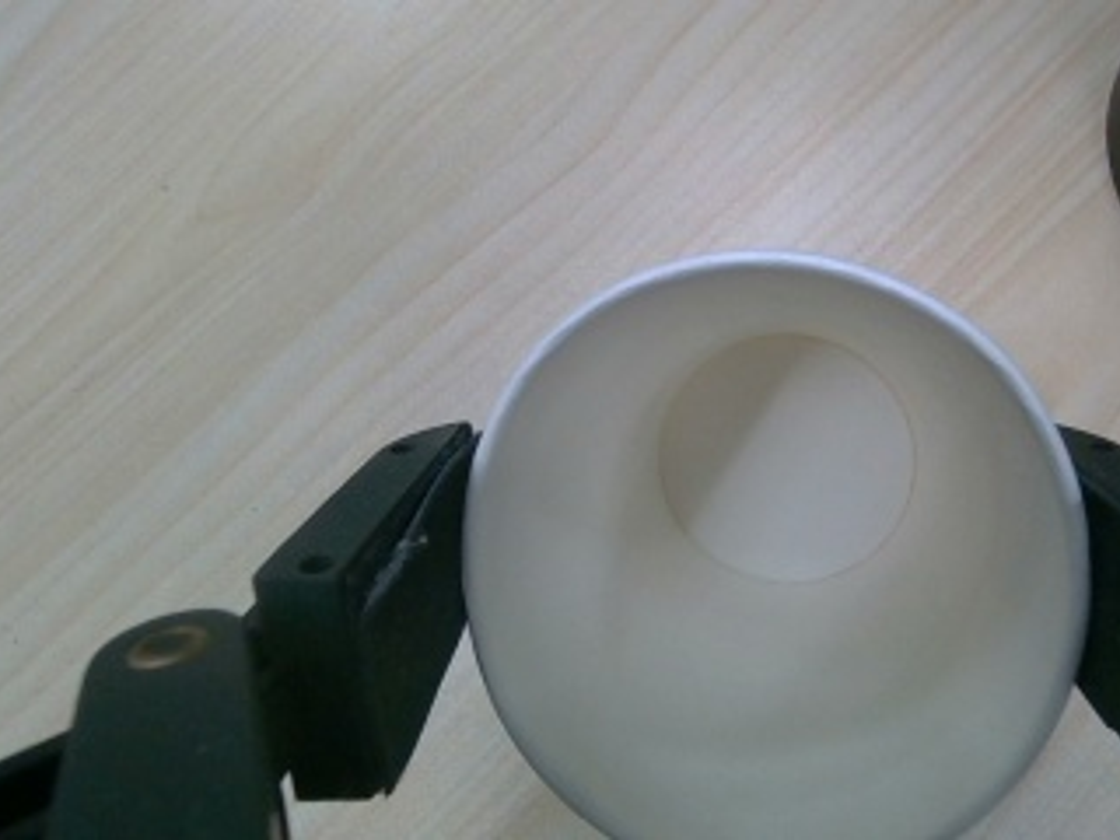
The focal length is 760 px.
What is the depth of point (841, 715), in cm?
9.5
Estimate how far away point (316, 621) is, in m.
0.065
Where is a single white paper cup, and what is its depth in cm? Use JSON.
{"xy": [778, 561], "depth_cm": 12.8}
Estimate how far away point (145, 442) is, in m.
0.182
